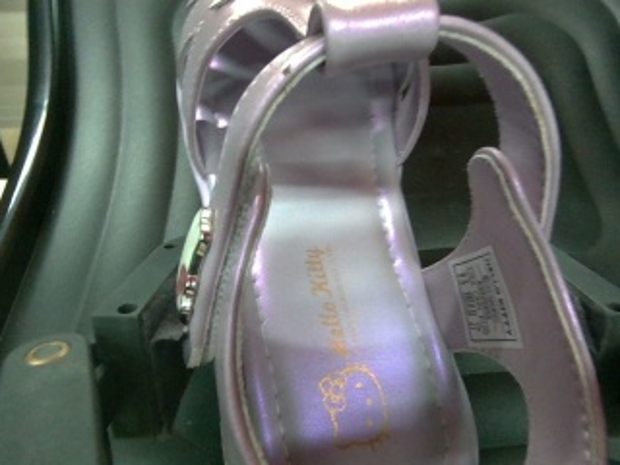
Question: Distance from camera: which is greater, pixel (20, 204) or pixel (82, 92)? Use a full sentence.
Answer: In terms of distance to the camera, between pixel (20, 204) and pixel (82, 92) the larger belongs to pixel (82, 92).

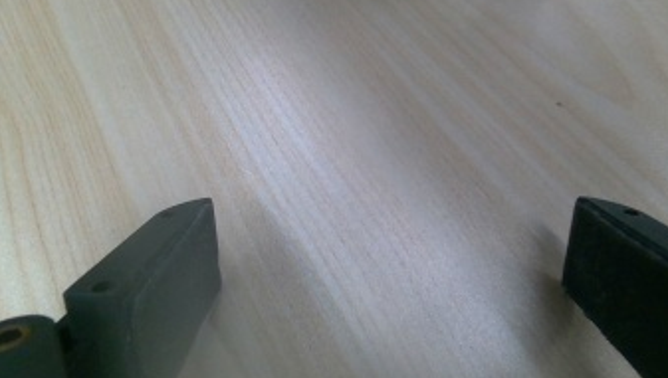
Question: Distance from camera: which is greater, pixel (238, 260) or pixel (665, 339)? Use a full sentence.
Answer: In terms of distance to the camera, between pixel (238, 260) and pixel (665, 339) the larger belongs to pixel (238, 260).

